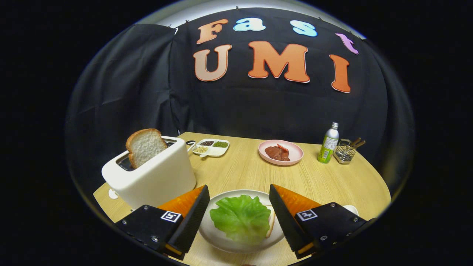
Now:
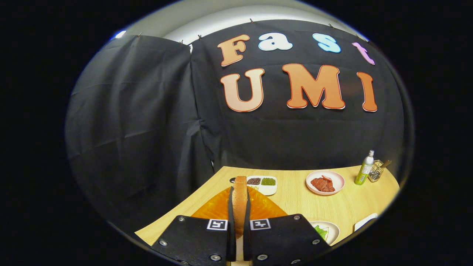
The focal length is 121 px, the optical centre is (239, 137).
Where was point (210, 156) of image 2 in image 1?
[176, 124]
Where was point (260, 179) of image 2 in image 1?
[213, 142]
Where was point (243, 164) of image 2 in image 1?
[205, 131]
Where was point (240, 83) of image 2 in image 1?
[209, 57]
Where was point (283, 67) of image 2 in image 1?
[250, 43]
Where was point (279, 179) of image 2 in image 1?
[233, 144]
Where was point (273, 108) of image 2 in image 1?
[236, 78]
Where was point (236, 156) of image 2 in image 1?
[201, 125]
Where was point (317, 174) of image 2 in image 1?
[273, 143]
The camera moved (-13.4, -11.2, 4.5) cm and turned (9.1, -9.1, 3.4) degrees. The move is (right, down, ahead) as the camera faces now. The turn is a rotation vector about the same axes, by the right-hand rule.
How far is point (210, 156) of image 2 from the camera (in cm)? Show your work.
In image 1: (176, 124)
Lens distortion: too large to triangulate
Depth by eye ≈ 95.3 cm
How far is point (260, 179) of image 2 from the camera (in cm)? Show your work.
In image 1: (213, 142)
Lens distortion: too large to triangulate
Depth by eye ≈ 56.0 cm
